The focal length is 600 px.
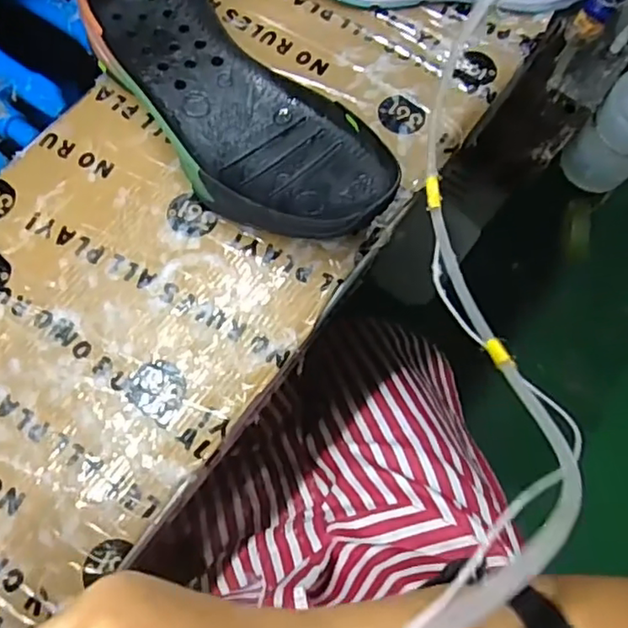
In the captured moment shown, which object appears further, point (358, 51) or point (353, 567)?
point (358, 51)

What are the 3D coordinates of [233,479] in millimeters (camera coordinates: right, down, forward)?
(-75, 152, 558)

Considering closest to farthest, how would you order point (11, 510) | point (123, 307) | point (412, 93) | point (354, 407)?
point (11, 510)
point (123, 307)
point (412, 93)
point (354, 407)

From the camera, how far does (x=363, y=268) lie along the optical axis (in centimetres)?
41.0

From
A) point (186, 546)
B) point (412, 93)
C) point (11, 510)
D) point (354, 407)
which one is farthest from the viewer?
point (354, 407)

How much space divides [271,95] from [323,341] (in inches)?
13.43

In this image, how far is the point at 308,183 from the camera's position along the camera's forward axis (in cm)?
39.0

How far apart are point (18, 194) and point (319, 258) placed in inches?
8.19

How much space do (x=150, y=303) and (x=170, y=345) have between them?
1.23 inches

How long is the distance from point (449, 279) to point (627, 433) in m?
1.42

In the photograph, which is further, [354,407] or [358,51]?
[354,407]

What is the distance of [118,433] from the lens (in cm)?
35.2

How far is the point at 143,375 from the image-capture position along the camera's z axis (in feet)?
1.20

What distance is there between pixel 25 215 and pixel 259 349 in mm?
183

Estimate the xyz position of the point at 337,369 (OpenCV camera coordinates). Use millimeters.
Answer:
(23, 57, 628)

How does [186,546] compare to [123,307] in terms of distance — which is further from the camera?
[186,546]

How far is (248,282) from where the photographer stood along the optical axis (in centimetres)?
38.7

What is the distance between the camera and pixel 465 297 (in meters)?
0.37

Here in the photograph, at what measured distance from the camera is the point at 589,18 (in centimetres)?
47.6

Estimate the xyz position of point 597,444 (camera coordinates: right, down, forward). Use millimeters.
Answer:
(720, 334, 1609)

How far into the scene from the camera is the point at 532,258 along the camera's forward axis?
1.24 meters

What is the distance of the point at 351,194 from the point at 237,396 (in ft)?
0.47

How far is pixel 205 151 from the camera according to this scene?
394mm
